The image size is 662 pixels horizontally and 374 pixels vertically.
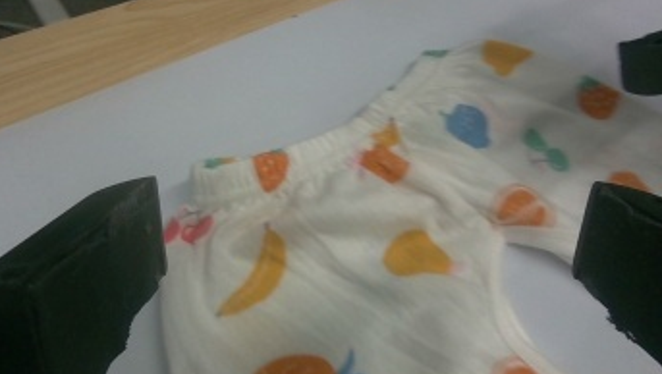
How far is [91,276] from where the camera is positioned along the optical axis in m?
0.065

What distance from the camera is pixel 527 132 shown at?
24.8 centimetres

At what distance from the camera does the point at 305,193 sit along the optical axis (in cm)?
20.0

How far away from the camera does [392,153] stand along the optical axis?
21.5 cm

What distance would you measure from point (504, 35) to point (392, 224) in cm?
19.0

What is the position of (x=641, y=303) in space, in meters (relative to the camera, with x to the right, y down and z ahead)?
(0.054, 0.020, 0.072)

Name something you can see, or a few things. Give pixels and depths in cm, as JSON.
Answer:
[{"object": "trousers", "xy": [356, 267], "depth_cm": 18.7}]

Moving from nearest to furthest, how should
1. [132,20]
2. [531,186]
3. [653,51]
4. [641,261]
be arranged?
[641,261]
[653,51]
[531,186]
[132,20]

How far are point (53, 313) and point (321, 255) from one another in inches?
5.30

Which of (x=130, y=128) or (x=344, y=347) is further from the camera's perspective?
(x=130, y=128)

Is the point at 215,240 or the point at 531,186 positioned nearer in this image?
the point at 215,240

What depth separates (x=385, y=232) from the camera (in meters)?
0.198

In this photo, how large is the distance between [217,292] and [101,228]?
11.4cm

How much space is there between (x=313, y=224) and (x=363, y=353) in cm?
5.9

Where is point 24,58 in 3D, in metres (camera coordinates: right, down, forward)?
(-0.194, -0.081, 0.261)

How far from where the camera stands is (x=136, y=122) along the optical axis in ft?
0.719

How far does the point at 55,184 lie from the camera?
0.194 m

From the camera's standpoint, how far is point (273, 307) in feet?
0.567
